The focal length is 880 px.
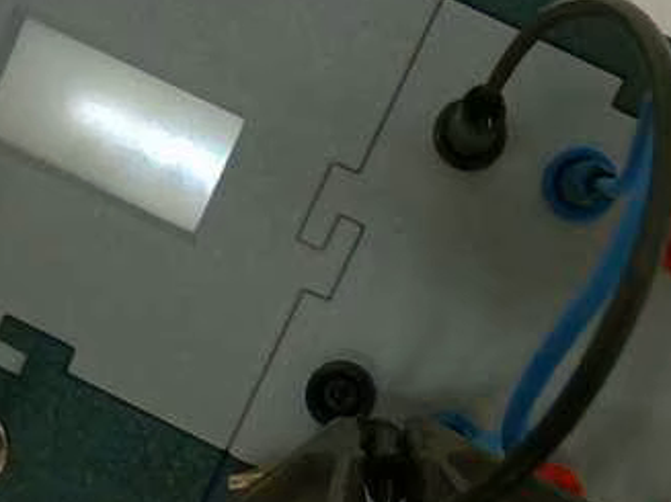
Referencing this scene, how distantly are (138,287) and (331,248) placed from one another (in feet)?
0.13

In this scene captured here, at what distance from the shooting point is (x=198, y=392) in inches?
6.90

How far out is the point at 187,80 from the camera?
0.17 m

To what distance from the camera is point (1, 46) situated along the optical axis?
0.18 meters

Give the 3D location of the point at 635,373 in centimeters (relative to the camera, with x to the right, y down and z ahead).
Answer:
(5.8, 2.4, 16.7)

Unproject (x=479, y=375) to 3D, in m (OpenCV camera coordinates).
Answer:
(0.028, 0.025, 0.170)

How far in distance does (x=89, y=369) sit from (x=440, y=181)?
8.0 centimetres

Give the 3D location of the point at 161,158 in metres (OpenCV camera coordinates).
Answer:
(-0.035, -0.018, 0.174)

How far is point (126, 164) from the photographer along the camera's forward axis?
175 mm

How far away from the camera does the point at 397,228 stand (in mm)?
170

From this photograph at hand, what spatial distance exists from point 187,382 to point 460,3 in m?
0.09

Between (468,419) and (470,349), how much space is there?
1.4 cm

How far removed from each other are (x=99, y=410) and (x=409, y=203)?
7.6cm

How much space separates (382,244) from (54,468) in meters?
0.08

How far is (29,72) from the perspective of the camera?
17.6cm

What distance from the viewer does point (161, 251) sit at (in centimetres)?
17.5

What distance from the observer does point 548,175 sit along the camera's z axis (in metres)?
0.17

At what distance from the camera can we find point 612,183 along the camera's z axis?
0.16m
